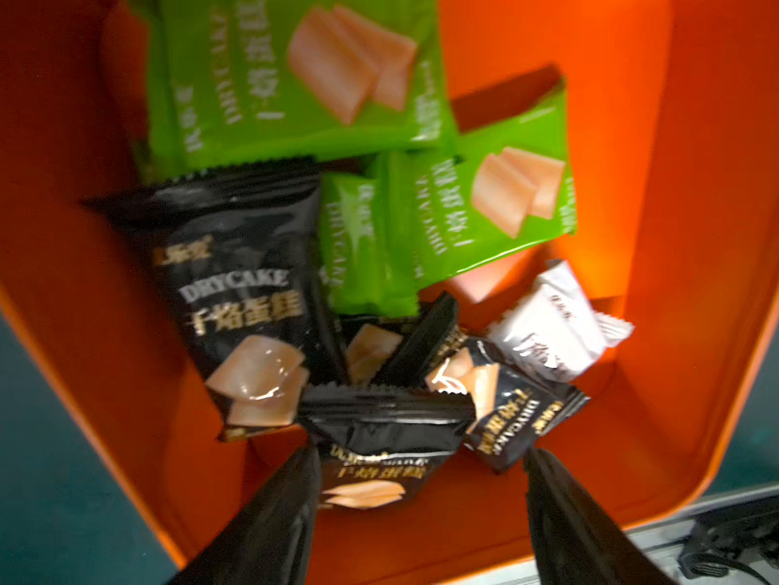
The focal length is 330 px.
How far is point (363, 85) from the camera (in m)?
0.08
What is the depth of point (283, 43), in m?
0.08
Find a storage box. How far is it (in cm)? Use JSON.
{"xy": [717, 92], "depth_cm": 9.8}
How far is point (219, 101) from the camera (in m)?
0.08
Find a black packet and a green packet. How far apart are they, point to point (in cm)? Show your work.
Black packet: at (221, 228), depth ≈ 8.4 cm
Green packet: at (276, 80), depth ≈ 8.0 cm
Difference across the image ≈ 3.7 cm
Depth difference = 8.4 - 8.0 = 0.4 cm
Distance = sqrt(difference across the image^2 + depth difference^2) = sqrt(3.7^2 + 0.4^2) = 3.7 cm
